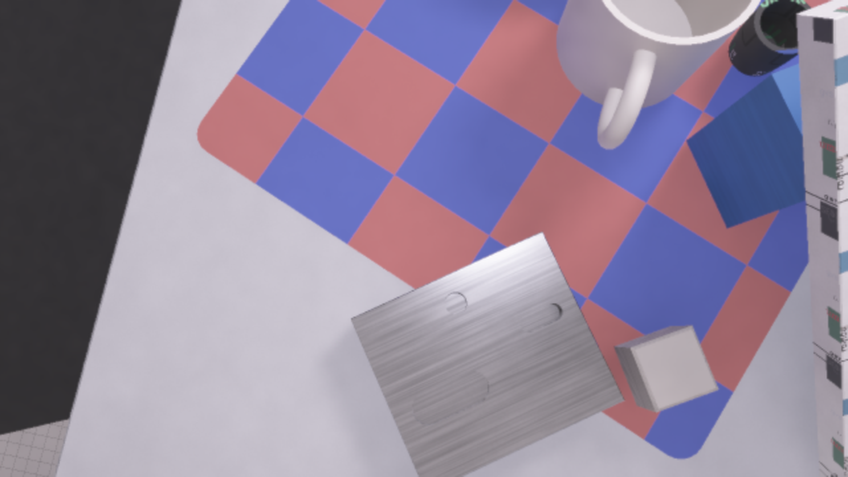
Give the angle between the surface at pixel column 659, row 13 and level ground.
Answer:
0°.
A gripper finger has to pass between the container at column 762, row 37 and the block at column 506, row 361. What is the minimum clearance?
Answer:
141 mm.
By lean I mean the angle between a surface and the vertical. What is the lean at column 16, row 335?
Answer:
0°.
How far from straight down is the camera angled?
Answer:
9°.
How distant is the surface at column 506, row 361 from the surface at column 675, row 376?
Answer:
76 mm.
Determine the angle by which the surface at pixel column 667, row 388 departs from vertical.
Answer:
90°.
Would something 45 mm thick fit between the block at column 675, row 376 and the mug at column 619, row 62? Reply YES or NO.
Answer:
YES.
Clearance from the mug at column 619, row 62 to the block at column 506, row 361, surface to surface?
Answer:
49 mm.
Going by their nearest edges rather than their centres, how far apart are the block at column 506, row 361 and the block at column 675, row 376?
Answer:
9 mm.
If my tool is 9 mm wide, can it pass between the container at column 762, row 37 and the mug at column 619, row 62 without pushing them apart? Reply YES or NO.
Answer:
YES.
